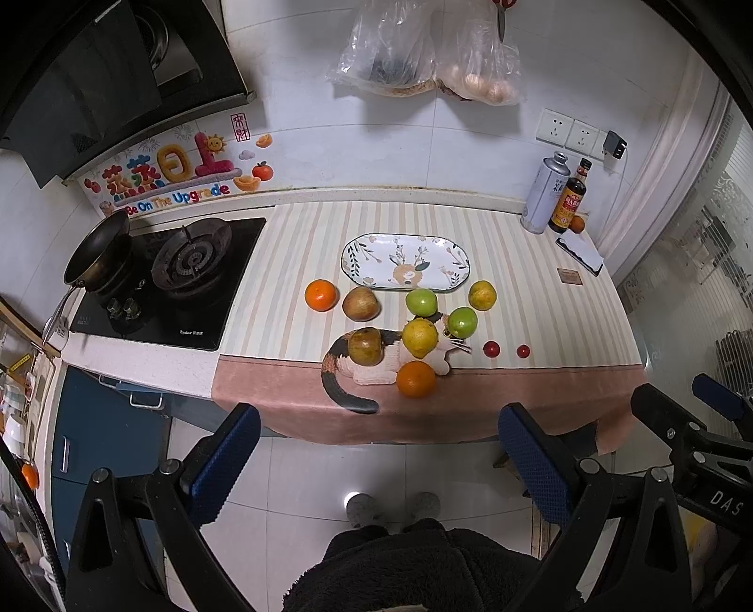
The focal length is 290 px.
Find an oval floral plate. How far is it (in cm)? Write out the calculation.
Pixel: (375, 260)
Endpoints: (341, 259), (468, 264)
Size in pixels = √((468 - 341)² + (264 - 259)²) = 127 px
Real size ≈ 27.8 cm
Distance from the camera = focal length · real size / size in pixels = 290 · 27.8 / 127 = 63.5 cm
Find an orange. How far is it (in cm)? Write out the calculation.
Pixel: (417, 379)
Endpoints: (396, 379), (435, 379)
Size in pixels = 435 - 396 = 39 px
Real size ≈ 6.5 cm
Distance from the camera = focal length · real size / size in pixels = 290 · 6.5 / 39 = 48.3 cm
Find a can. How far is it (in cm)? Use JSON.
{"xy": [553, 175], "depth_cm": 54.0}
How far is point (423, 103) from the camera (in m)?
0.51
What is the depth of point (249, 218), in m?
0.73
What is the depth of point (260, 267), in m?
0.63
